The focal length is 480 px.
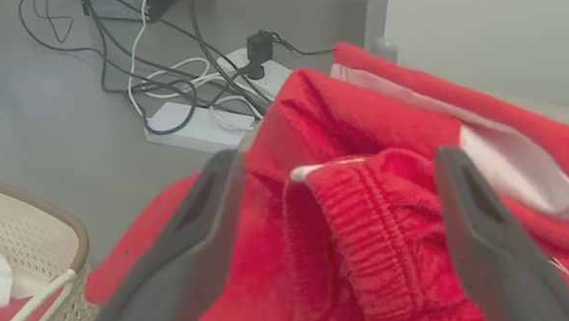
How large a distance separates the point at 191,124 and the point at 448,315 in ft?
2.915

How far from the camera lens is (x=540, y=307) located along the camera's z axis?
0.213 ft

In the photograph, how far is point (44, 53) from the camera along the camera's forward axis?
128.4cm

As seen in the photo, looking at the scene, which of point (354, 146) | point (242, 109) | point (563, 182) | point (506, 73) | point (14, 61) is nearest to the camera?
point (563, 182)

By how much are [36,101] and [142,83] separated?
0.775 ft

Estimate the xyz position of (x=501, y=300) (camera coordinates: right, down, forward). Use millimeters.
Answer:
(32, 21, 71)

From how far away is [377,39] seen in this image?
2.209 feet

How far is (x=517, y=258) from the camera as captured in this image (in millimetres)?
72

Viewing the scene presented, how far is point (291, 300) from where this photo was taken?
0.186 meters

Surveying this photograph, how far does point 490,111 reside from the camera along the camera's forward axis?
0.498ft

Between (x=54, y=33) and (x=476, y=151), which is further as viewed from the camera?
(x=54, y=33)

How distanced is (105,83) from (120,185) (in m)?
0.340

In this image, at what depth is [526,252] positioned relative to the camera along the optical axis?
7.3 centimetres

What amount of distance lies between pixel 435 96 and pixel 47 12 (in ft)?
4.997

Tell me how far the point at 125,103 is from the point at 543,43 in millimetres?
882

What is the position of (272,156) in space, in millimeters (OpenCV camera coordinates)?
(-6, -2, 215)

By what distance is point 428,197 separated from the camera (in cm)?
14.0

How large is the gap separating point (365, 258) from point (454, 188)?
0.058 meters

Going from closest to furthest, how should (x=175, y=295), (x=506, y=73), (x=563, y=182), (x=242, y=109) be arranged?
(x=175, y=295) → (x=563, y=182) → (x=506, y=73) → (x=242, y=109)

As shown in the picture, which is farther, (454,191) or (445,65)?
(445,65)

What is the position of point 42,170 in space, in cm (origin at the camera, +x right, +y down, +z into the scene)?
(-46.6, 1.5, 99.3)

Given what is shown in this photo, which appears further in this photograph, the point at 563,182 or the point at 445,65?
the point at 445,65

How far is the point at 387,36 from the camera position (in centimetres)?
65.2
